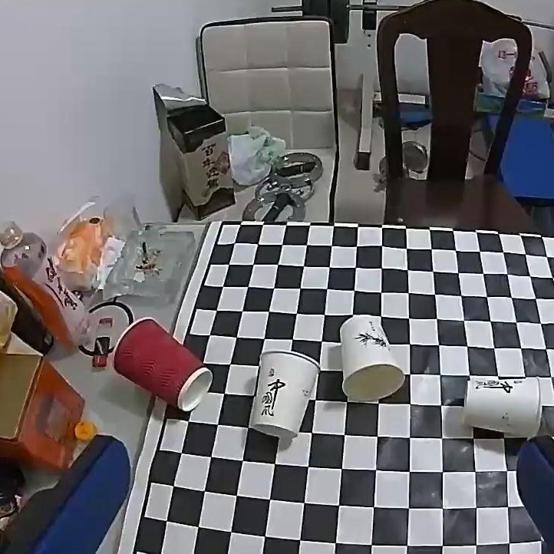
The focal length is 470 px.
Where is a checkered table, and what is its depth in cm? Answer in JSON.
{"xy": [394, 549], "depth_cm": 44.8}
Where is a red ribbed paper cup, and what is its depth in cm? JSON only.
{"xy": [160, 364], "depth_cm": 52.9}
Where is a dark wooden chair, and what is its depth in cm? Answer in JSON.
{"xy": [452, 111], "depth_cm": 116.7}
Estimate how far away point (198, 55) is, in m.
1.244
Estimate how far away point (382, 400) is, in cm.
56.0
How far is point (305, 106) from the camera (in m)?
1.319
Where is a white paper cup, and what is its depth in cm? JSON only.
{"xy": [285, 404], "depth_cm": 50.7}
